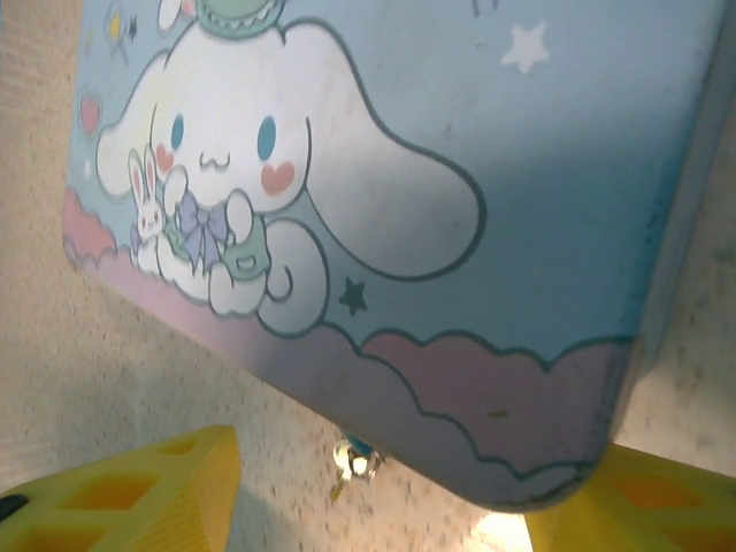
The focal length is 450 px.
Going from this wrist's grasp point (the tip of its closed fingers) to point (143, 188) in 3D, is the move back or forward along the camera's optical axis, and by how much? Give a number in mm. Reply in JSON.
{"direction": "forward", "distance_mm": 22}

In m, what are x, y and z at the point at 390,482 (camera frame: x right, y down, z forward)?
(0.007, 0.071, 0.158)

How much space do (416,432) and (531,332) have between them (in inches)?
0.93

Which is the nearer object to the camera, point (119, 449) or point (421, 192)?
point (421, 192)

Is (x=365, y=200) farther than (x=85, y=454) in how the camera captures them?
No

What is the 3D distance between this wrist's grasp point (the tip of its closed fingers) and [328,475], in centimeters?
9.6

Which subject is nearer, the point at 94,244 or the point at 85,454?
the point at 94,244

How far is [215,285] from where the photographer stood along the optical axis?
97mm

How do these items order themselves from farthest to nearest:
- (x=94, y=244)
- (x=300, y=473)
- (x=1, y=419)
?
(x=1, y=419)
(x=300, y=473)
(x=94, y=244)

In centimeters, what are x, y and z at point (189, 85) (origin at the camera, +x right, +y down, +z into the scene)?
(-4.1, -4.4, 10.1)

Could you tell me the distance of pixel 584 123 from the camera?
0.053m

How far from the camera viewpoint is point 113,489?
0.241 feet

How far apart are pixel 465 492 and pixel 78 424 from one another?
14.73 inches

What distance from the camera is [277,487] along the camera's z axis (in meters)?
0.196

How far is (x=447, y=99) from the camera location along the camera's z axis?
6.3 centimetres

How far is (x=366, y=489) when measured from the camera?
165mm

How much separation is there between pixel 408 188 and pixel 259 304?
0.039 meters

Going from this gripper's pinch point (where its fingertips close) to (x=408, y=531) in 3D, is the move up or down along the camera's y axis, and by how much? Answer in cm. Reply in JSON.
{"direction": "down", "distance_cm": 5.2}

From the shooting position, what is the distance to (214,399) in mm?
227

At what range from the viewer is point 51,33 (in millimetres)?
392

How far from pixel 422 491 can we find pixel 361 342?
0.328ft

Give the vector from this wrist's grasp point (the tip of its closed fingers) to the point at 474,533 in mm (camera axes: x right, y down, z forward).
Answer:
(31, 43, 45)

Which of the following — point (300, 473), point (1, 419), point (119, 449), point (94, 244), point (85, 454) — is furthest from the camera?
point (1, 419)

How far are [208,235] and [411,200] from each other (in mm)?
51

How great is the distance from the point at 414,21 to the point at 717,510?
0.080 meters

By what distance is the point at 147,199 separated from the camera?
11.4 centimetres

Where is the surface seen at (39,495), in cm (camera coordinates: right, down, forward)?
(-4.8, 3.1, 6.5)
